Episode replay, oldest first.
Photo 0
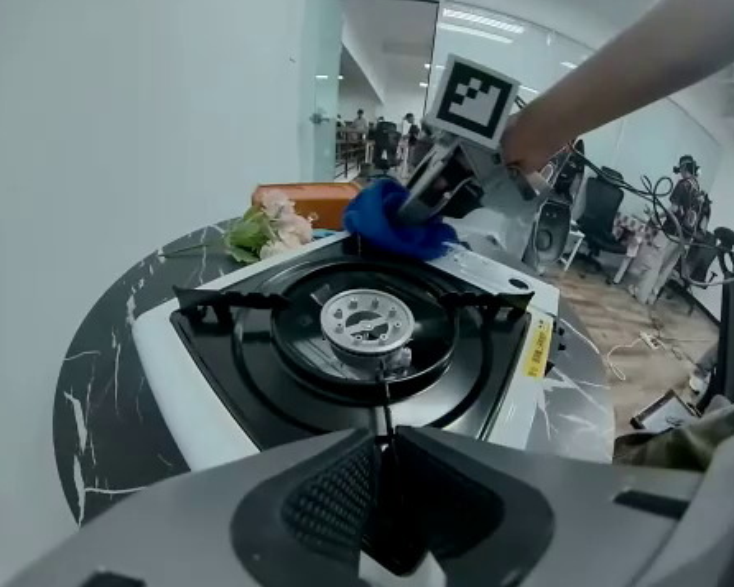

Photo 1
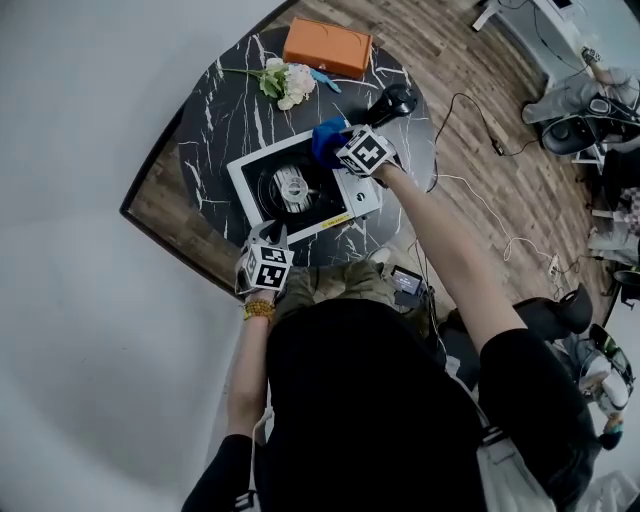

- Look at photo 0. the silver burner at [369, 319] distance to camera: 16 cm.
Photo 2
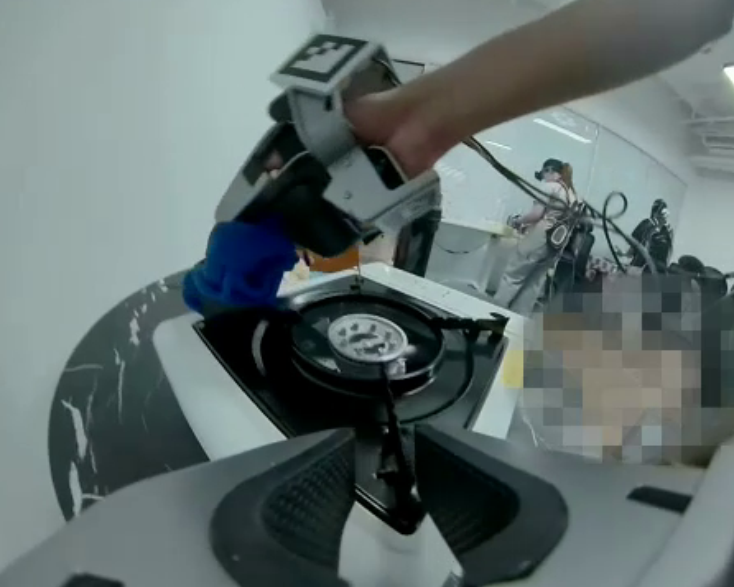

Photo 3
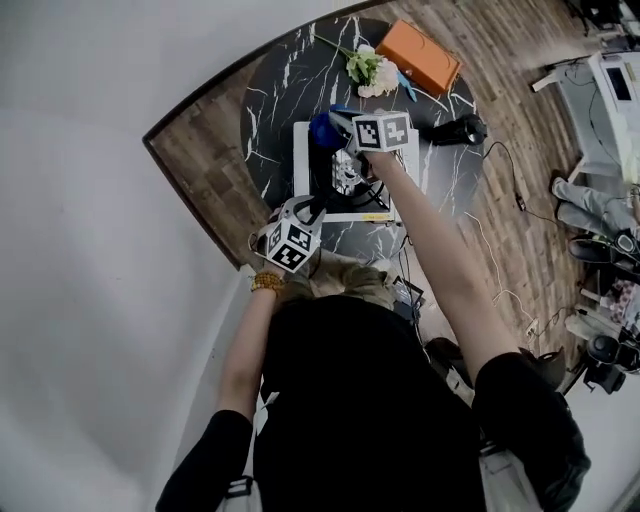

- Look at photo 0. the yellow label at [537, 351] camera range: 16 cm.
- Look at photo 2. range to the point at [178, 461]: 15 cm.
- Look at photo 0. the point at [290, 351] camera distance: 15 cm.
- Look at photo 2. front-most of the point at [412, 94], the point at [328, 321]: The point at [412, 94].
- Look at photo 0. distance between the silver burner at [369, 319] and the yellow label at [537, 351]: 13 cm.
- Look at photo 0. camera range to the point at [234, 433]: 10 cm.
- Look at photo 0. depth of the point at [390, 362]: 14 cm.
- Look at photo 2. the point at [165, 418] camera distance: 19 cm.
